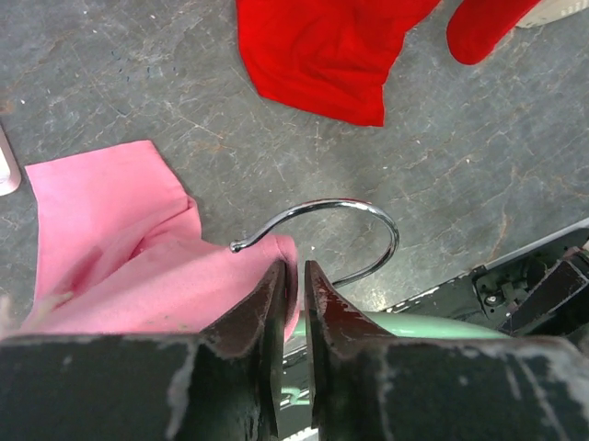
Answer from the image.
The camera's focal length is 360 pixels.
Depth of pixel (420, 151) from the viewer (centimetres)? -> 50.1 centimetres from the camera.
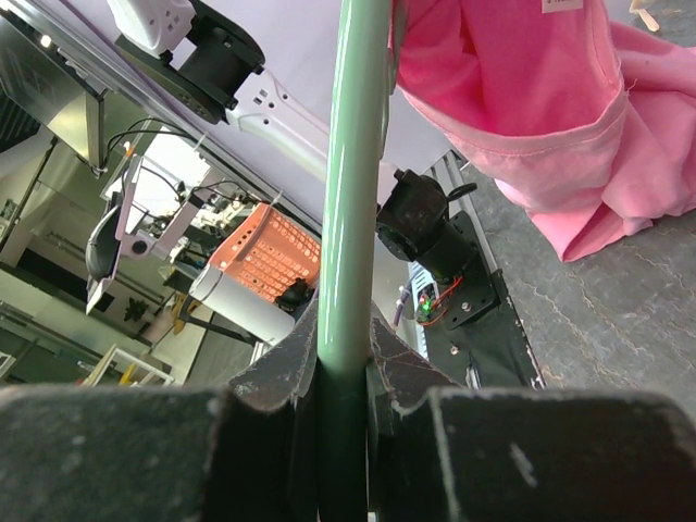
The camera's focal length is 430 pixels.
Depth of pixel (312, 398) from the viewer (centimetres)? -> 8.1 centimetres from the camera.
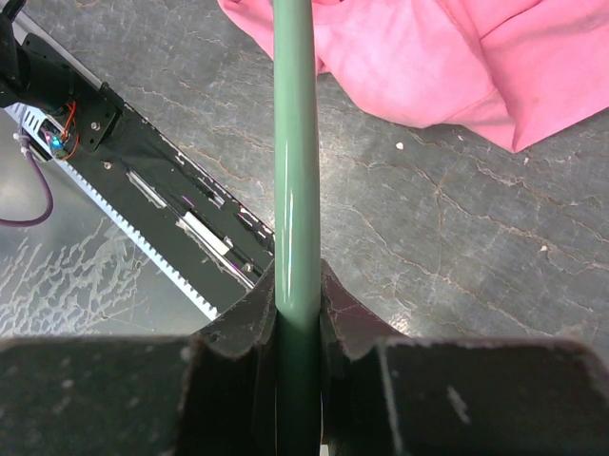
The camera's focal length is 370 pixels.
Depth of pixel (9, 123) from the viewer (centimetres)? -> 53.2 centimetres from the camera.
